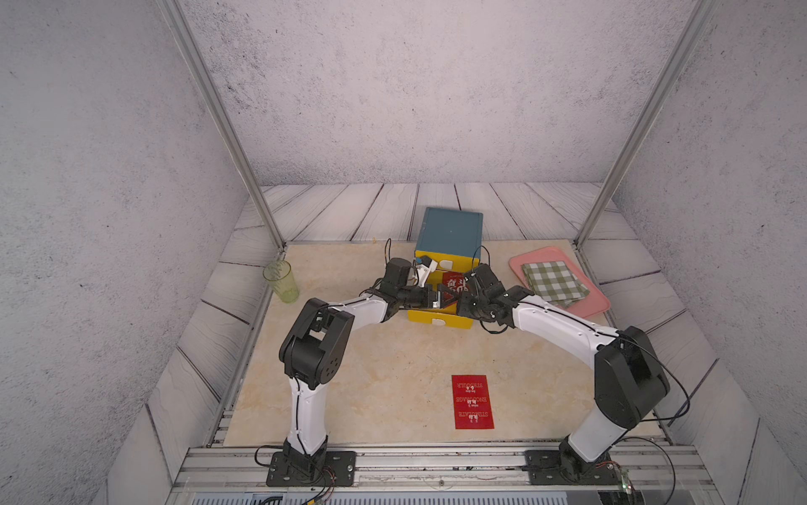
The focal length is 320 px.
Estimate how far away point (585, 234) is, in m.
1.216
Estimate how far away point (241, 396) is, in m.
0.869
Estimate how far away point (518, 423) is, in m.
0.815
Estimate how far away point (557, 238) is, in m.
1.267
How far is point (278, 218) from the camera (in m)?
1.184
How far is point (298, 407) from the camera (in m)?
0.581
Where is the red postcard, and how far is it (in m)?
(471, 405), 0.842 m
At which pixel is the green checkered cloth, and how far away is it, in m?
(555, 281), 1.095 m
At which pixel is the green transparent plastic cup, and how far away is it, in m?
(288, 293), 1.036 m
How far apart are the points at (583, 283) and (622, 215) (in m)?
0.250
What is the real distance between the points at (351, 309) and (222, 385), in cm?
58.8
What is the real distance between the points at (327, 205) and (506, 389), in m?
0.842
